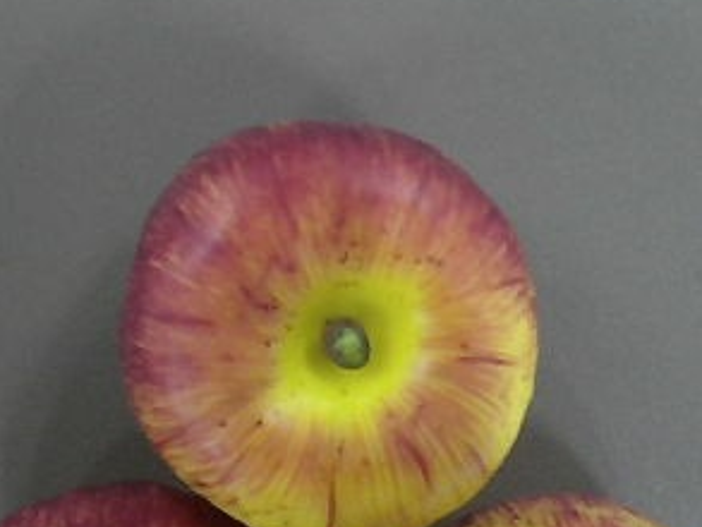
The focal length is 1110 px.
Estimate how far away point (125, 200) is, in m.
0.216
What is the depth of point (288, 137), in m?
0.167
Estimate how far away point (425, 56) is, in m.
0.219
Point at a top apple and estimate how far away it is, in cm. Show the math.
Position in the image: (329, 343)
Endpoints: (120, 335), (535, 335)
Apparent size = 535 − 120 = 415 px
Real size ≈ 6.2 cm
Distance = focal length × real size ÷ apparent size = 1110 × 6.2 ÷ 415 = 16.6 cm
